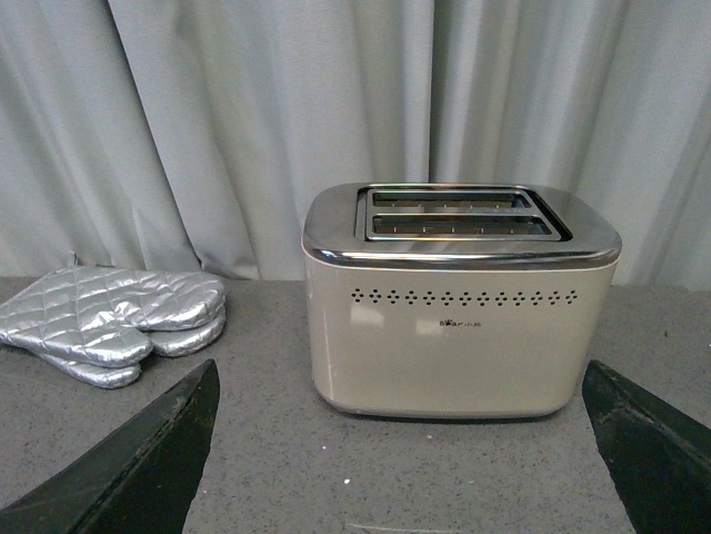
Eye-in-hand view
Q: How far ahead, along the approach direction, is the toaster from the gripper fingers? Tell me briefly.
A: 0.201 m.
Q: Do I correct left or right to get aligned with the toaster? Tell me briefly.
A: Right for the toaster.
